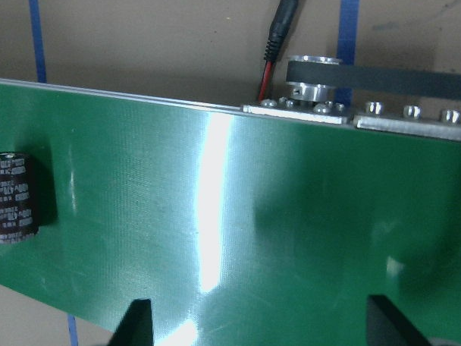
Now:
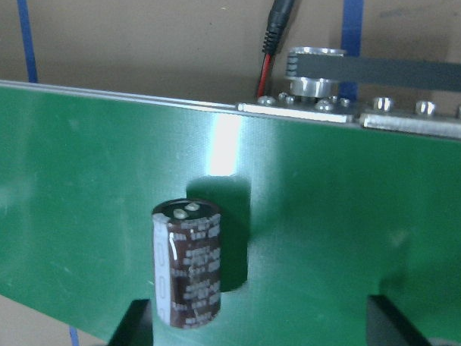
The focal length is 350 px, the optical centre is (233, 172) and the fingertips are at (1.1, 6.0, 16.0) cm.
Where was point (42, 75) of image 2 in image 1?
[50, 77]
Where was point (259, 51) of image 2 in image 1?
[261, 58]
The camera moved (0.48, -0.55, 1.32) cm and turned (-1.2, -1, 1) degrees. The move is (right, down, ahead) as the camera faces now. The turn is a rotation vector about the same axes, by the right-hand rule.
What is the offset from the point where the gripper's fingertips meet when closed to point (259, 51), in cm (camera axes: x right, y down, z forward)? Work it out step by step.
In image 1: (261, 58)
Lens distortion: small
Corrected for the turn = (261, 58) rotated by (1.2, 1, -1) degrees = (265, 49)
Parallax in x = 265 − 259 = 6 px, too small to triangulate
Depth ≈ 20.7 cm
Right of the camera = (x − centre x) × depth ÷ focal length = (259 − 233) × 20.7 ÷ 350 = 1.5 cm
Down from the camera = (y − centre y) × depth ÷ focal length = (51 − 172) × 20.7 ÷ 350 = -7.2 cm
From the fingertips = (right, down, depth) − fingertips = (1.5, -7.2, 20.7) − (1.1, 6.0, 16.0) = (0.4, -13.2, 4.7) cm
Would closing now pinch that exact spot? no
